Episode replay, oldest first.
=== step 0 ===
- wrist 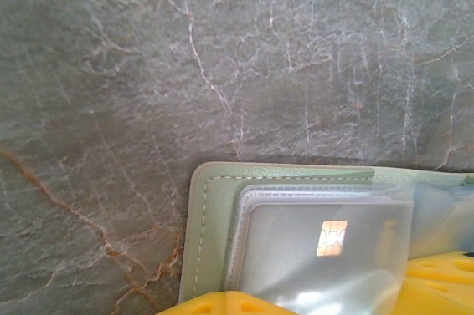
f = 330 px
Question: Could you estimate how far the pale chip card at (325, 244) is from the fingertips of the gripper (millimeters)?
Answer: 34 mm.

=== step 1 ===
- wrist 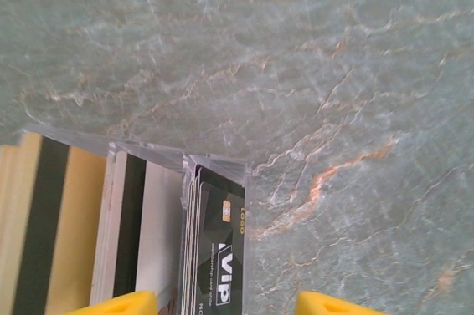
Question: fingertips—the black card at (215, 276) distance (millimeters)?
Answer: 67 mm.

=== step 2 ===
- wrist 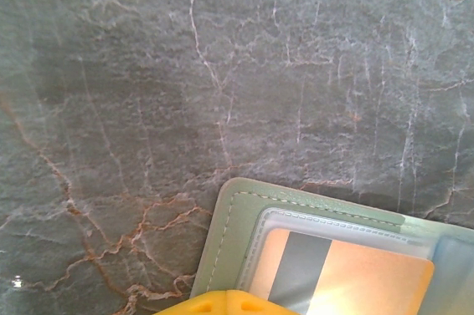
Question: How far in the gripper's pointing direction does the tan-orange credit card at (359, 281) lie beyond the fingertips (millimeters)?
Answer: 10 mm.

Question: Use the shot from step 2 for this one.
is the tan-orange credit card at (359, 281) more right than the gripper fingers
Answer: Yep.

